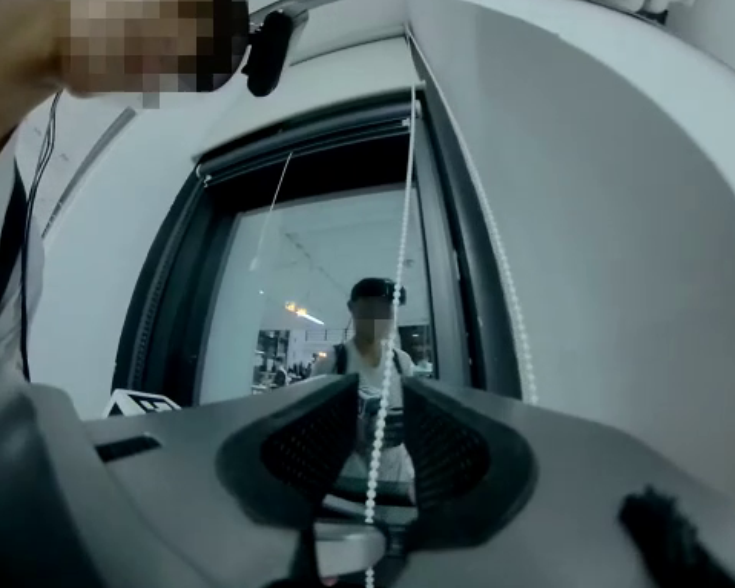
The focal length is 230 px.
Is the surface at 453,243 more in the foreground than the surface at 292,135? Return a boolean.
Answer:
True
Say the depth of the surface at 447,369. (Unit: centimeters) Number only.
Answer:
26.8
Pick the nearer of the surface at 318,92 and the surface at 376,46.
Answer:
surface at 318,92
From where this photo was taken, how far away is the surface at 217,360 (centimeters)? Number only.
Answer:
59.6
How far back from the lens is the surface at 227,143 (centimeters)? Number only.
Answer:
55.1
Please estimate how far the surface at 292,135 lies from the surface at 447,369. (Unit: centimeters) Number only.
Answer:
61.6
